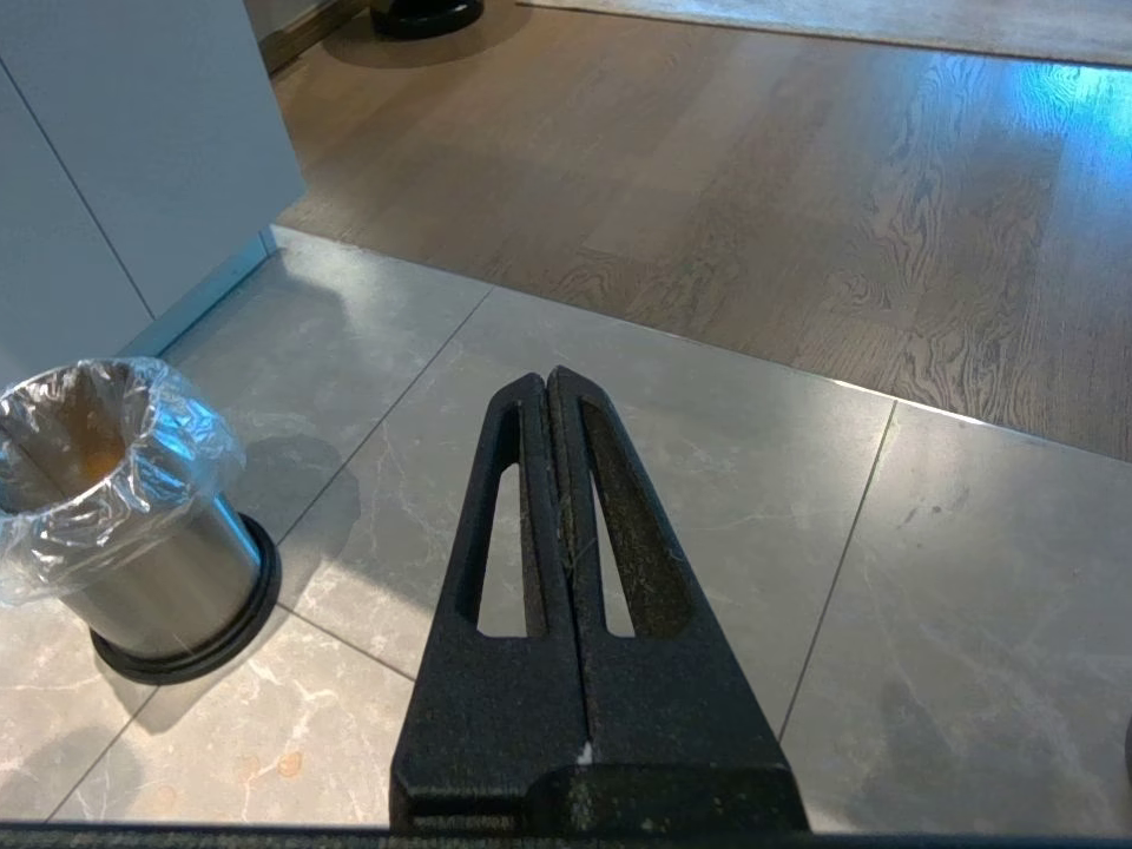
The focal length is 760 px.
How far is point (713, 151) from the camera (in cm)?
133.4
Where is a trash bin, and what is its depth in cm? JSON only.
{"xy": [118, 531], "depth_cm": 62.5}
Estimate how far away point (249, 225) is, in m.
1.149
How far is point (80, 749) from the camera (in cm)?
78.1
